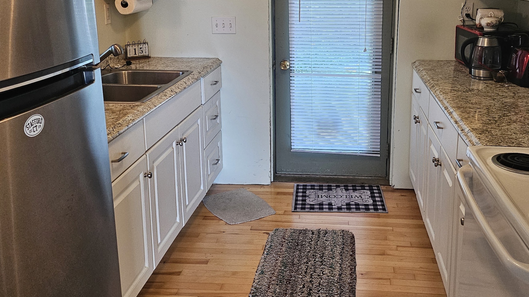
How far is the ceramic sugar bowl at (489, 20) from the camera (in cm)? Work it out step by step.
Endpoints: (475, 18), (503, 18)
Physical span ≈ 16.2 cm
Span in pixels = 503 - 475 = 28 px
Focal length ≈ 550 px
Depth = focal length * physical span / span in pixels = 550 * 16.2 / 28 = 318.2 cm
